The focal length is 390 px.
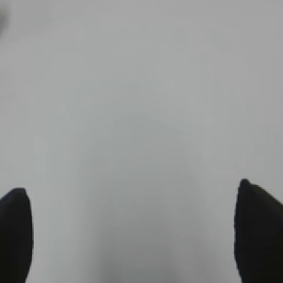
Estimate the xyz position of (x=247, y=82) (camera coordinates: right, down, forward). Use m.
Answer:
(0.118, -0.066, 0.439)

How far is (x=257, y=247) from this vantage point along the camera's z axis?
10.7cm

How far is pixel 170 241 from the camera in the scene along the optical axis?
334 millimetres

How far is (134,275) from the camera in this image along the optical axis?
12.53 inches

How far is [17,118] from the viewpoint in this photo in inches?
15.95

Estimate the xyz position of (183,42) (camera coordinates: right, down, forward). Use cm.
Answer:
(5.2, -12.1, 47.5)

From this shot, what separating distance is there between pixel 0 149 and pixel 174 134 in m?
0.171

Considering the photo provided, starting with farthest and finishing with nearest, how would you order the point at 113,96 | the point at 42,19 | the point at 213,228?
the point at 42,19
the point at 113,96
the point at 213,228

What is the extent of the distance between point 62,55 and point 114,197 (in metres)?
0.195

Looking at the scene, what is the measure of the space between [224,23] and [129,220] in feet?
0.957

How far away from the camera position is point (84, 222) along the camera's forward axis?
1.122 ft

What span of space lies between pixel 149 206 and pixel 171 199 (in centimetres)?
2.1

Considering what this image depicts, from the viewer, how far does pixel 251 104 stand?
0.420 metres

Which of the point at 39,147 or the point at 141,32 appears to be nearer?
the point at 39,147

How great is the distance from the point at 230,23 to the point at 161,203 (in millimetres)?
269

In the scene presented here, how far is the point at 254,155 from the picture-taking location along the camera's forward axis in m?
0.384

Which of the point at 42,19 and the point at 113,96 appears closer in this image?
the point at 113,96

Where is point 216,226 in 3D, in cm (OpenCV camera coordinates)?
(6.4, 7.3, 34.2)

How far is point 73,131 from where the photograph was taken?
1.302 feet

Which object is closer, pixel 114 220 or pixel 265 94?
pixel 114 220

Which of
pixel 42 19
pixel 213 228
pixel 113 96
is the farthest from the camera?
pixel 42 19

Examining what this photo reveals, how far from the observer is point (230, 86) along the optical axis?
43.6 cm

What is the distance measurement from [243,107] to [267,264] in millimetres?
334
